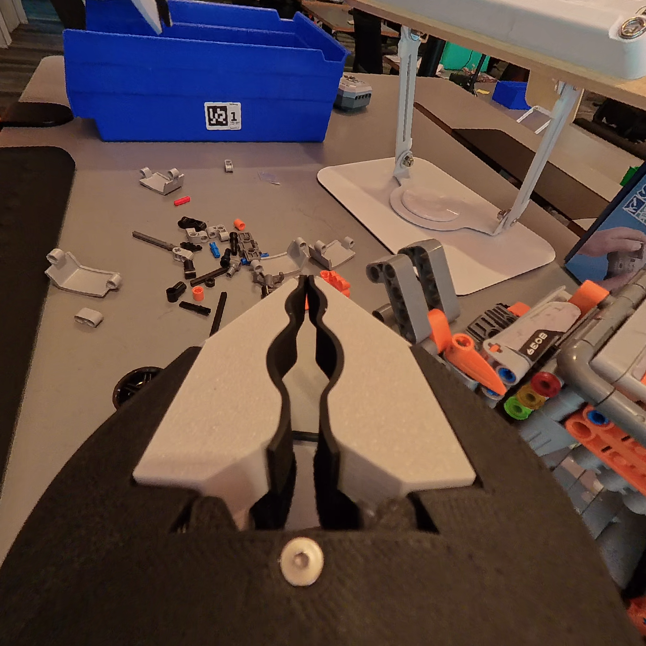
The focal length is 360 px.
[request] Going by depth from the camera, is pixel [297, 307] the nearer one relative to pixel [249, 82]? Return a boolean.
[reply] true
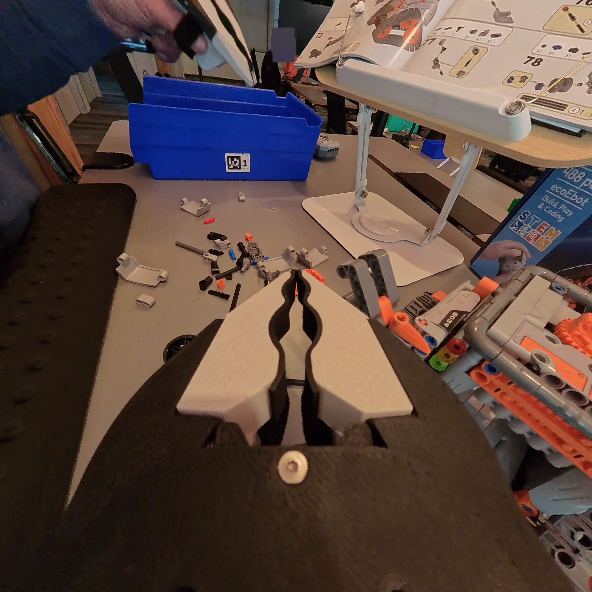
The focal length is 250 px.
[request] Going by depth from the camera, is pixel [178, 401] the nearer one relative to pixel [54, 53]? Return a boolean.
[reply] true
